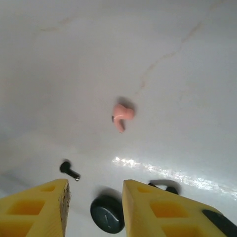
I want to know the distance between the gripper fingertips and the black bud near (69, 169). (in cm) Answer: Roughly 19.2 cm
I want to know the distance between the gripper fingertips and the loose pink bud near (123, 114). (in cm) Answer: Roughly 11.4 cm
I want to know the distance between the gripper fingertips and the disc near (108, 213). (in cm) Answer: Roughly 16.8 cm
